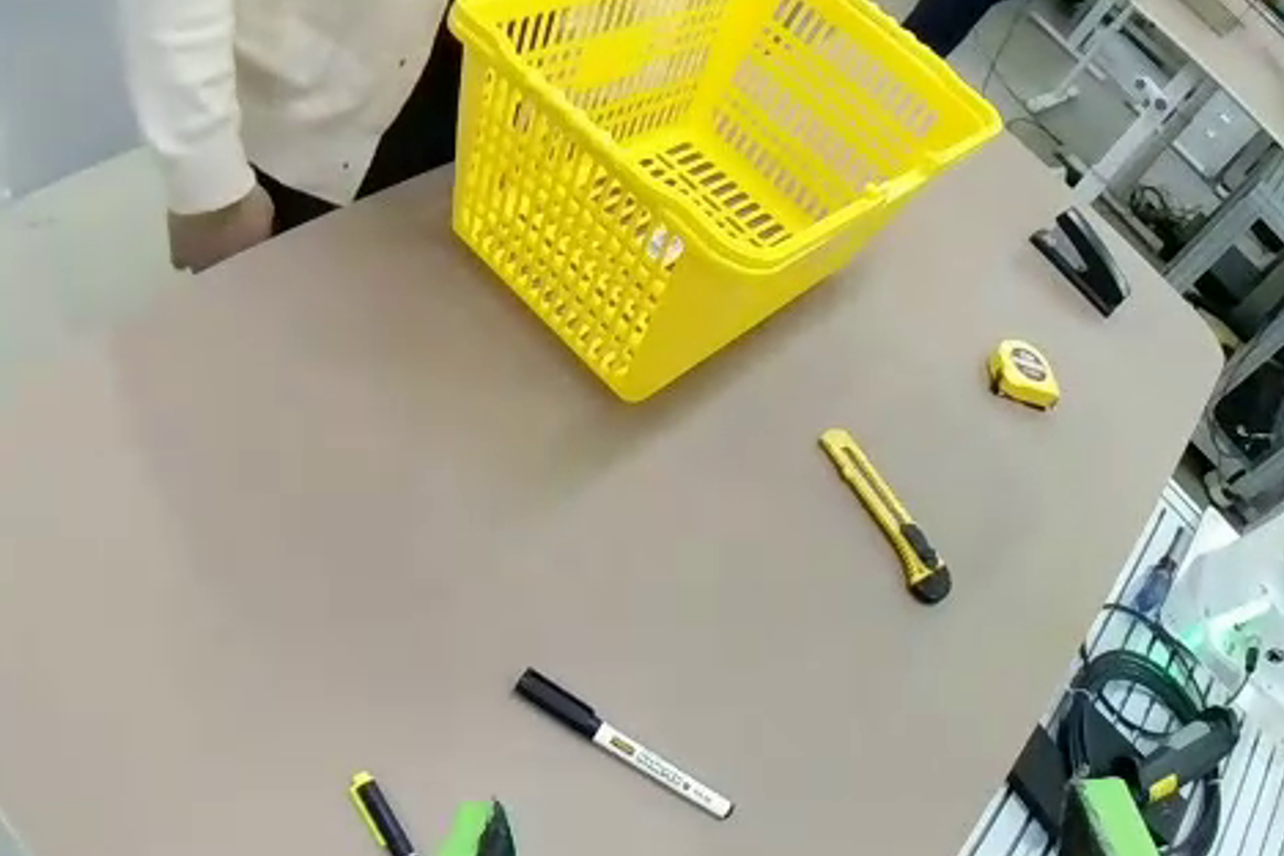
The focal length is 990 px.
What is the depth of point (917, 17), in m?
2.88
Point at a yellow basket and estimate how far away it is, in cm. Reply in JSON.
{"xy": [692, 124], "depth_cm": 82.1}
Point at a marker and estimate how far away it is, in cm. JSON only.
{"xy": [539, 692], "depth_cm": 51.6}
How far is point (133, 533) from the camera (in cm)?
46.1
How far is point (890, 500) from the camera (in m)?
0.70
